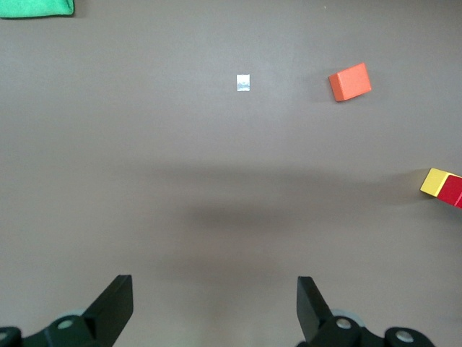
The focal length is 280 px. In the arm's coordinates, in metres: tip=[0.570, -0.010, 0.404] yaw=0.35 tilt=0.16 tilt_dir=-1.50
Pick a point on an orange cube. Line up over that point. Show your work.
Orange cube: at (350, 82)
Going straight down, the gripper lands at: (236, 158)
Offset right in the image: about 0.200 m
Offset up in the image: about 0.140 m
Image right, in the arm's axes = (cos(yaw), sin(yaw)) = (cos(0.35), sin(0.35)) = (0.939, 0.343)
Image up, in the arm's axes = (-sin(yaw), cos(yaw)) = (-0.343, 0.939)
Move = offset right * image right + offset up * image up = 0.200 * (0.939, 0.343) + 0.140 * (-0.343, 0.939) = (0.140, 0.200) m
Target = tip + move = (0.570, -0.010) + (0.140, 0.200) = (0.710, 0.190) m
Length of the move = sqrt(0.140^2 + 0.200^2) = 0.244 m
Lined up to begin with (within 0.02 m)? 0.244 >= 0.02, so no
